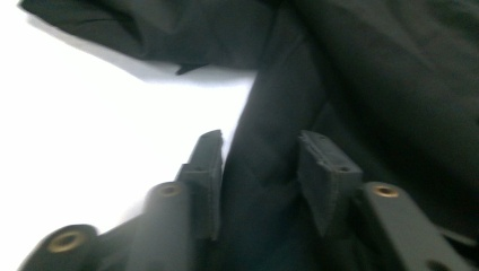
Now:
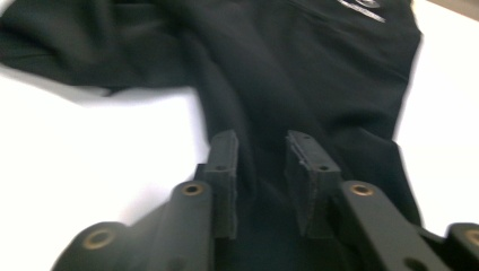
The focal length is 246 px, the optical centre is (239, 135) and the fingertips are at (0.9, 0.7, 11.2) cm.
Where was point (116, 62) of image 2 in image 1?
[197, 34]
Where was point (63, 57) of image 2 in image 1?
[134, 24]
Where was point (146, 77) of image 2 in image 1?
[228, 54]
